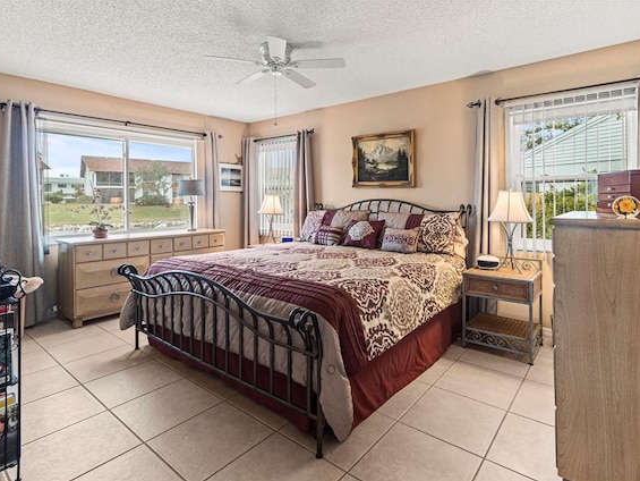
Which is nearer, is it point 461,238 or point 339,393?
point 339,393

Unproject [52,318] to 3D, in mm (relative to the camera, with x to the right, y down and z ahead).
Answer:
(-2964, 863, 4195)

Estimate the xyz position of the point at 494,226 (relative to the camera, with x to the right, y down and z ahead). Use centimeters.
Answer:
(173, -14, 357)

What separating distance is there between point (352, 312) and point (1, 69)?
421 cm

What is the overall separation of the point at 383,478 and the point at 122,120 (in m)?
4.78

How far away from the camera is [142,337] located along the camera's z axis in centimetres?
355

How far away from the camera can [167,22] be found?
2.72 metres

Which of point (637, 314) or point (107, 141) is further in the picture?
point (107, 141)

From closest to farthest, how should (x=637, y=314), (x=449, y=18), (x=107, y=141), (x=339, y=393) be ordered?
(x=637, y=314)
(x=339, y=393)
(x=449, y=18)
(x=107, y=141)

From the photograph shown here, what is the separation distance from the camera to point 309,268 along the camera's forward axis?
2.77 meters

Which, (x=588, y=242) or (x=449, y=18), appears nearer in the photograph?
(x=588, y=242)

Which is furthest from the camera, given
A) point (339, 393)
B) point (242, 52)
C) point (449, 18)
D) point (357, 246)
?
point (357, 246)

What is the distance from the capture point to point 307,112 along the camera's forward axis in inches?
206

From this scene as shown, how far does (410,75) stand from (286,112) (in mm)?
2178

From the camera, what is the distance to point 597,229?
4.41 ft

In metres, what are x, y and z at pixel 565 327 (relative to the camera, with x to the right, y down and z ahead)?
(0.98, 0.35, 1.43)

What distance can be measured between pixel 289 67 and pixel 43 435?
298 centimetres

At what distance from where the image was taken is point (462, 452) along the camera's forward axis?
6.13ft

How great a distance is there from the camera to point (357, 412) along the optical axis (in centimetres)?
207

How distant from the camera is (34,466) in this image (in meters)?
1.83

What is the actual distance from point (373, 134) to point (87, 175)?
3.51 meters

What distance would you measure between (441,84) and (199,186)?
3260 mm

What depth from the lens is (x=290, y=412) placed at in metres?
2.13
